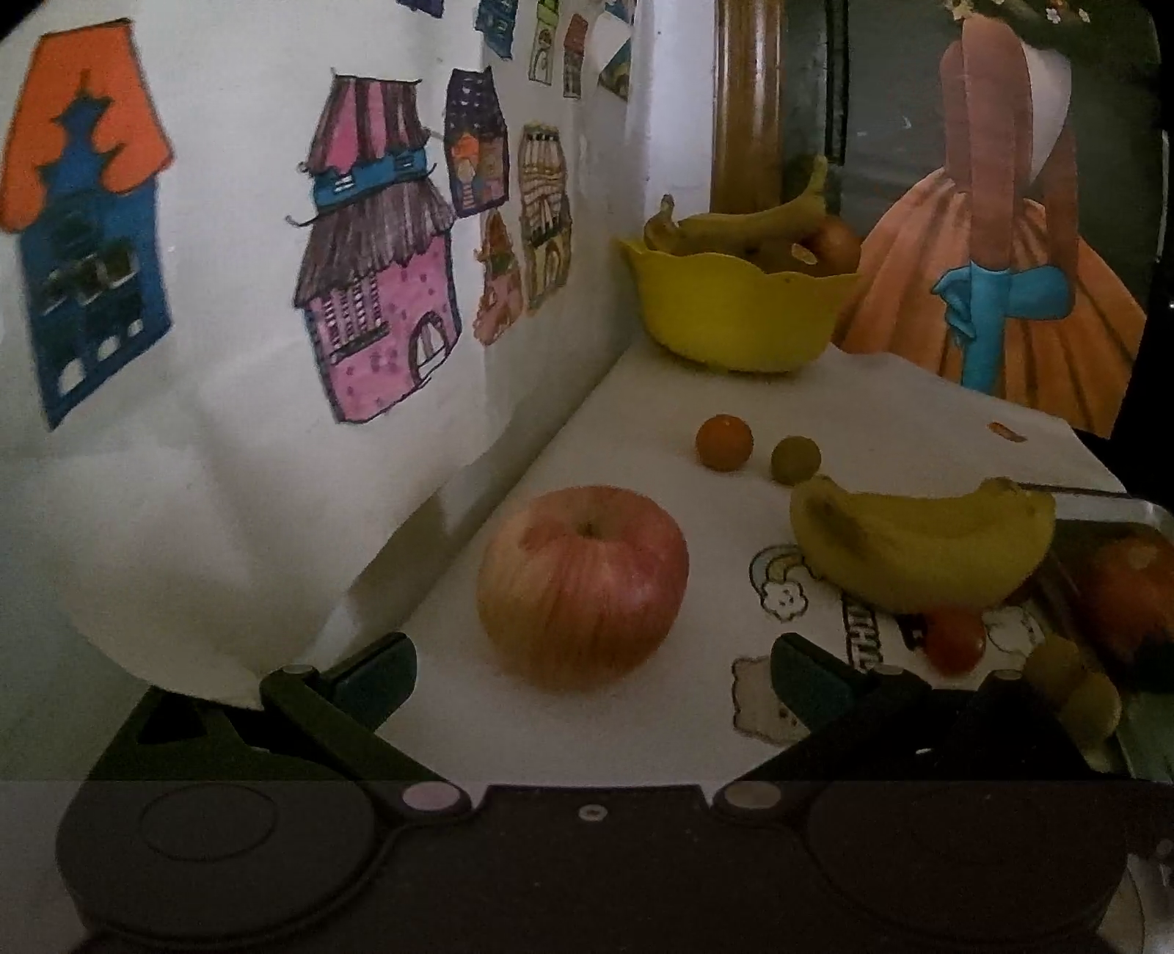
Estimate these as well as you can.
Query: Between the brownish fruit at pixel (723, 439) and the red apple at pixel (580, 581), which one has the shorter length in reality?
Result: the brownish fruit
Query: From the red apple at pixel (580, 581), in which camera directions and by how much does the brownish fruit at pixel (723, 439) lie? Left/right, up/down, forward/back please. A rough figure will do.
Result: right: 8 cm / up: 6 cm / forward: 15 cm
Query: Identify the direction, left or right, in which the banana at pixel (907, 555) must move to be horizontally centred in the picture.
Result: left
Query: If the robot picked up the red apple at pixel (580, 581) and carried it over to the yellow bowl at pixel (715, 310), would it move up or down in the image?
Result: up
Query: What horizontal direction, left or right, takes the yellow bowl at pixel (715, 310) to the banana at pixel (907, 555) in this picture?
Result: right
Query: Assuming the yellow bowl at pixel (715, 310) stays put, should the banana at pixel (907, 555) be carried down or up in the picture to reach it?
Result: up
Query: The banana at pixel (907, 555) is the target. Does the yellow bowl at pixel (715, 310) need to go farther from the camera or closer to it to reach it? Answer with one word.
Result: closer
